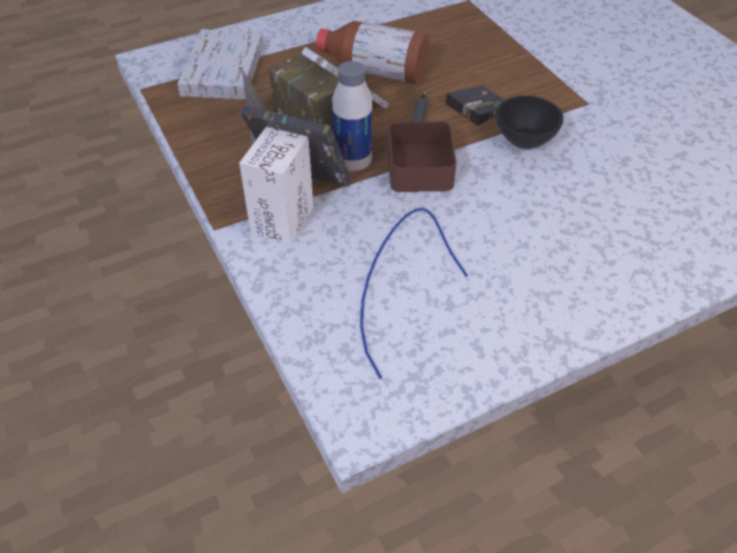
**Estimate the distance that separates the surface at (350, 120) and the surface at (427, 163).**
~11.7 centimeters.

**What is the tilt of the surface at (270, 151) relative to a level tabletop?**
~0°.

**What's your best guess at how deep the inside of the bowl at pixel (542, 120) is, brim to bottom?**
~3.3 centimeters.

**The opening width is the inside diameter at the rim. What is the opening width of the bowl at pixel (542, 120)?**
~7.4 centimeters.

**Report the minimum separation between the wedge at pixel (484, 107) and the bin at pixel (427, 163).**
~5.9 centimeters.

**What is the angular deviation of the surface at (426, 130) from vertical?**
~0°.

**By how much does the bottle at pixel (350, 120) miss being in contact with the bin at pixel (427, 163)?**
~2.0 centimeters.

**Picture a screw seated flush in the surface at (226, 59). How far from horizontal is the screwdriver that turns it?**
~90°.

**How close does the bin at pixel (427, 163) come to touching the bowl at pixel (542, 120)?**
~5.8 centimeters.

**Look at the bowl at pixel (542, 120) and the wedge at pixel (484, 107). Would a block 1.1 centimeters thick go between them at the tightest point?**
Yes.

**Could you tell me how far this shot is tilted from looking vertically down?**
~41°.

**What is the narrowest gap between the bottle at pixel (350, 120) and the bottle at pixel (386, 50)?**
~13.0 centimeters.

